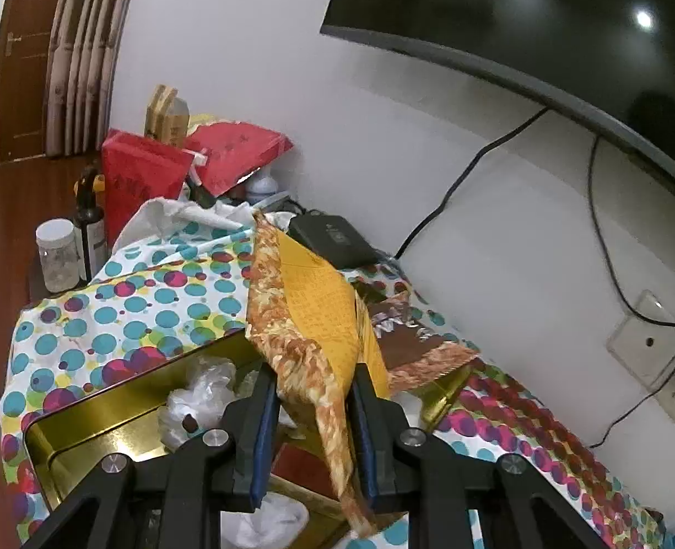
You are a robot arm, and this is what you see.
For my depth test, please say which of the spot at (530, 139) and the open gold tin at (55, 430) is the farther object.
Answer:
The spot at (530, 139)
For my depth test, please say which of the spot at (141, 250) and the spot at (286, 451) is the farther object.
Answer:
The spot at (141, 250)
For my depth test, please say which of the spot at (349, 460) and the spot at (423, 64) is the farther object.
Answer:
The spot at (423, 64)
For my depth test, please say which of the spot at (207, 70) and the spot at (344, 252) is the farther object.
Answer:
The spot at (207, 70)
